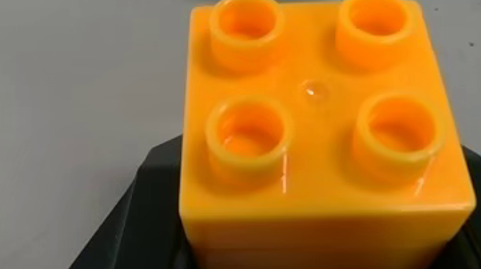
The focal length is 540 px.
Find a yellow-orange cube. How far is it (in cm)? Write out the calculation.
Position in the image: (325, 181)
Opposite edges: (182, 154), (460, 146)
Span in pixels = √((460 − 182)² + (154 − 146)²) = 278 px
Physical span ≈ 3.5 cm
Distance = focal length × physical span / span in pixels = 540 × 3.5 / 278 = 6.8 cm
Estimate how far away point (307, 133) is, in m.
0.067
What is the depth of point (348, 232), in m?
0.066
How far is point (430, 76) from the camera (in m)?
0.073
